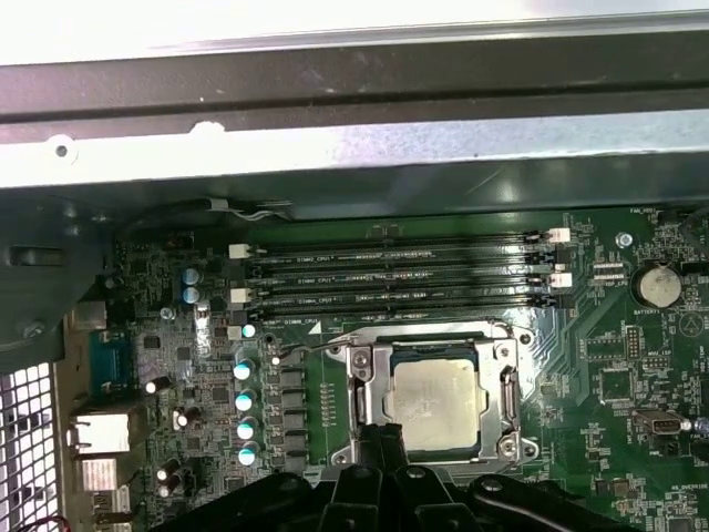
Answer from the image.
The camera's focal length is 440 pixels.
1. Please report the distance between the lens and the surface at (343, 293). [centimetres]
Looks like 21.8 centimetres.
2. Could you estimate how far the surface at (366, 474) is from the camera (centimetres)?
Around 10.7 centimetres.
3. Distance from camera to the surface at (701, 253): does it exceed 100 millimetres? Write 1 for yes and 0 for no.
1
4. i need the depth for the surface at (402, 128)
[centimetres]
About 6.8 centimetres from the camera.
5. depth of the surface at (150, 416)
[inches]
Somewhere near 8.5 inches.
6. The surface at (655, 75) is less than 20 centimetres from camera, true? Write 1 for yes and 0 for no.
1
